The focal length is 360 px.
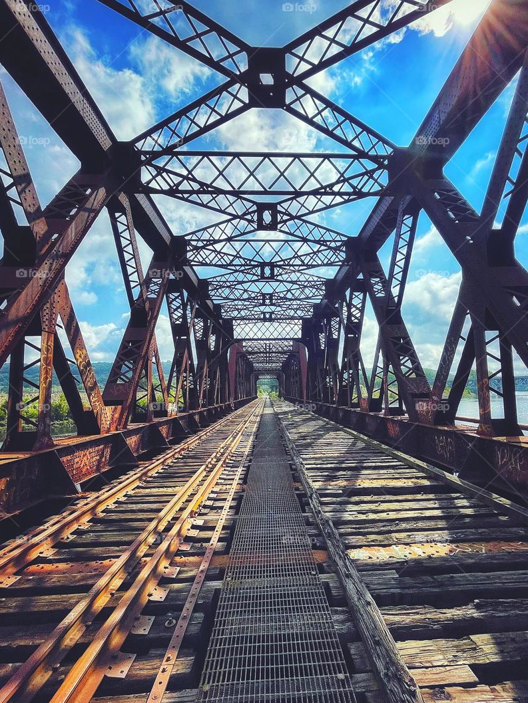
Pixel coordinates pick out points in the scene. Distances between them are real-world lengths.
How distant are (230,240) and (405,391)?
771cm

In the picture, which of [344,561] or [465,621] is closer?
[465,621]

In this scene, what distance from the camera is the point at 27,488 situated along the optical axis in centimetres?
461

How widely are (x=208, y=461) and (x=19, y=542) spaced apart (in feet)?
13.5

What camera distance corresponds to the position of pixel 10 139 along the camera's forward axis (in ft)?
16.2

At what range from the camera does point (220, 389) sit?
24.1 m

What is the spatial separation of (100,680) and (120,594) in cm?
87

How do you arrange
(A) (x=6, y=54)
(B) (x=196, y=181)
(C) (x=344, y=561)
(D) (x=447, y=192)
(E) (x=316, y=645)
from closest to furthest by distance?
(E) (x=316, y=645), (C) (x=344, y=561), (A) (x=6, y=54), (D) (x=447, y=192), (B) (x=196, y=181)

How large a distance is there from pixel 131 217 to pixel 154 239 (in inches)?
92.5

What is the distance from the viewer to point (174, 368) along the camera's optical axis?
12.7 meters

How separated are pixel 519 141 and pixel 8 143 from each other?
270 inches

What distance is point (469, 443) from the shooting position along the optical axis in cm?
525

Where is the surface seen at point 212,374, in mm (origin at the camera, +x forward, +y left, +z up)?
(21040, 2960, -1441)

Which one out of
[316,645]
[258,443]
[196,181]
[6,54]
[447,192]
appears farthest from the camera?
[258,443]

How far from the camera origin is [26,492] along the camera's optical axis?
4.60 metres

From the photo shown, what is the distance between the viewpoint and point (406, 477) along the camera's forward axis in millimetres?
5548

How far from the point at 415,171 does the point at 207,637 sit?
868cm

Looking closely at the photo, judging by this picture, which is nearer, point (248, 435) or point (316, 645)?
point (316, 645)

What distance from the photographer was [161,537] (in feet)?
12.8

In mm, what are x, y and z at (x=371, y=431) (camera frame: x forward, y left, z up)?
(10092, -3154, -2379)

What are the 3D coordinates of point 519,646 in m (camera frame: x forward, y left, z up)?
(1.98, -1.55, -1.80)

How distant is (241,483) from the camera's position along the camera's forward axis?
6.19 m

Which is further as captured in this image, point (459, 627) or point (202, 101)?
point (202, 101)
